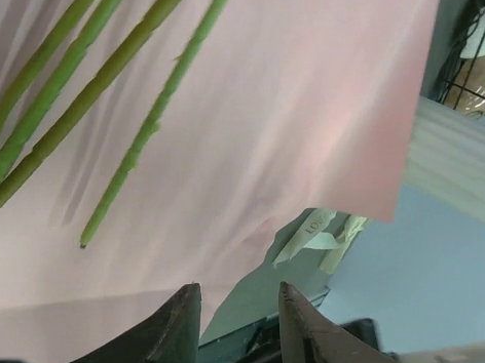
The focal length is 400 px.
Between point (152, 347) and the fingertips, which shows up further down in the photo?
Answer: point (152, 347)
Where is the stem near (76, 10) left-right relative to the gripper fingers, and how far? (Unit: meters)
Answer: left by 0.050 metres
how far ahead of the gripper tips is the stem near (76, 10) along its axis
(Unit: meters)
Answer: 0.049 metres
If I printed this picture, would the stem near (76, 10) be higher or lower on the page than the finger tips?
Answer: higher
